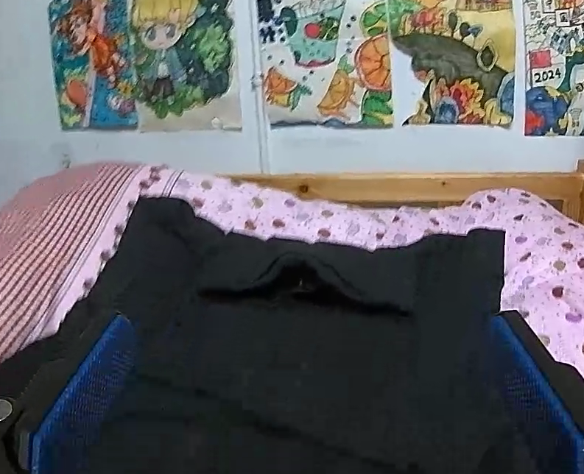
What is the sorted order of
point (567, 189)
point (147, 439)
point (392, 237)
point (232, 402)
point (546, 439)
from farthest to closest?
point (567, 189) > point (392, 237) > point (232, 402) > point (147, 439) > point (546, 439)

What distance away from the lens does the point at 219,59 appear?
2.914ft

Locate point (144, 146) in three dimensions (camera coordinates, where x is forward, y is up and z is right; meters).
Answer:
(1.004, 0.206, -0.345)

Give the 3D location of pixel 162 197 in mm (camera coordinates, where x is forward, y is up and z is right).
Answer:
(615, 53, -181)

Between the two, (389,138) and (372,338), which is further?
(389,138)

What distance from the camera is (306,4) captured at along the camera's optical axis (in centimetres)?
81.0

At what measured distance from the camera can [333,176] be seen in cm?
89.9

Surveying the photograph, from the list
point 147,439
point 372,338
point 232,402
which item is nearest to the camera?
point 147,439

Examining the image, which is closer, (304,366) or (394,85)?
(304,366)

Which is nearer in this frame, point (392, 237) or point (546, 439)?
point (546, 439)

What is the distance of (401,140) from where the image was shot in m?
0.888

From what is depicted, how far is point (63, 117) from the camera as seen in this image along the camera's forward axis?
1018 mm

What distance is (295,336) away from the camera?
0.417 meters

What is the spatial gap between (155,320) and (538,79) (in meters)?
0.819

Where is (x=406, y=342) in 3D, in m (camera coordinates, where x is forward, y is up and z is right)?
(0.421, -0.103, 0.109)

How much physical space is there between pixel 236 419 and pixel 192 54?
2.580ft

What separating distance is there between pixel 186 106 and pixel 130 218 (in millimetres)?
434

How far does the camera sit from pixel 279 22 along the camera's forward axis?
2.741ft

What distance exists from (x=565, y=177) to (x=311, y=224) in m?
0.534

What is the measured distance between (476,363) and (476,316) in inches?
2.74

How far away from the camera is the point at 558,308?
44.3 centimetres

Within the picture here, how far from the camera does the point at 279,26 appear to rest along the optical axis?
0.839 m

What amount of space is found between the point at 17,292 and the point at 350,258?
0.395 meters
